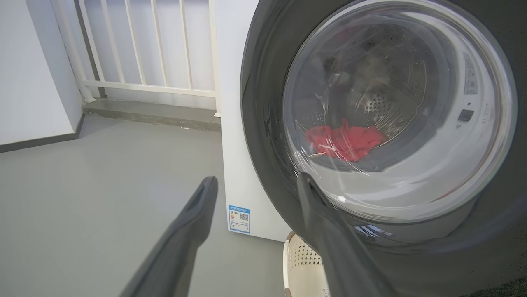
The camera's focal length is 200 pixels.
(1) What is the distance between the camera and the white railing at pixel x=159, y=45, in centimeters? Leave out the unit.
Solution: 101.1
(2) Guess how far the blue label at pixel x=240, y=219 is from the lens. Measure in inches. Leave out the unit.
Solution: 22.0
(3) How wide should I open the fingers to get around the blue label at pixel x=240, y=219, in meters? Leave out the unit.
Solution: 0.061
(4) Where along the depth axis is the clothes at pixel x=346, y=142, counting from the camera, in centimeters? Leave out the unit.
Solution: 44.7
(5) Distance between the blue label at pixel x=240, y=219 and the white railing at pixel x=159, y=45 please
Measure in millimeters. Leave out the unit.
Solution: 960
